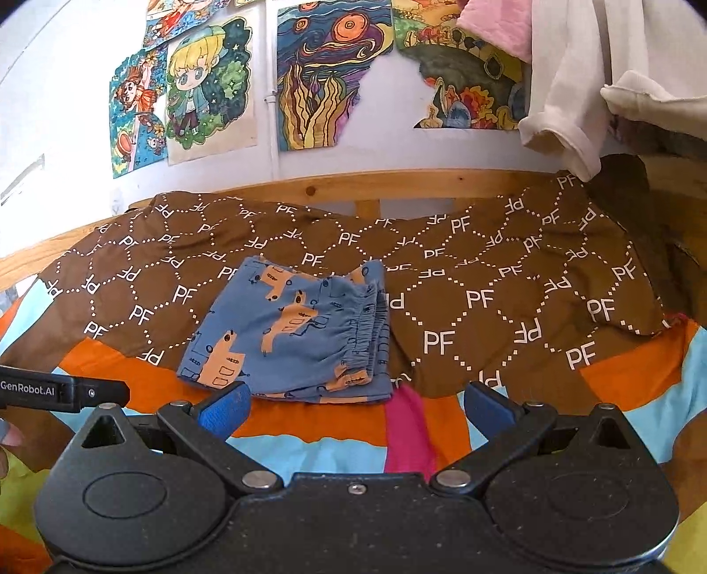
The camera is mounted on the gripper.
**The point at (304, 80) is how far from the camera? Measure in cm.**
57.9

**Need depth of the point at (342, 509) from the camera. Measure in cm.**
4.9

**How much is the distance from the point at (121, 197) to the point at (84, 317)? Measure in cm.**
62.4

